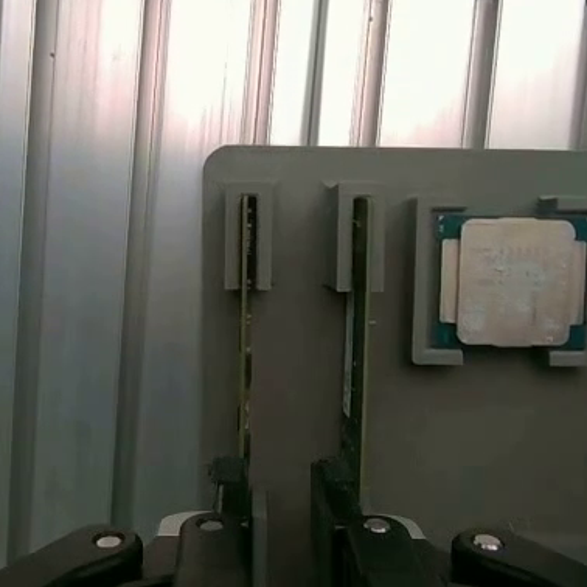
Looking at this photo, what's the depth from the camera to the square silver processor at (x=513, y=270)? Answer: Around 8.1 inches
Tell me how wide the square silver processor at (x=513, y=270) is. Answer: Around 1.9 inches
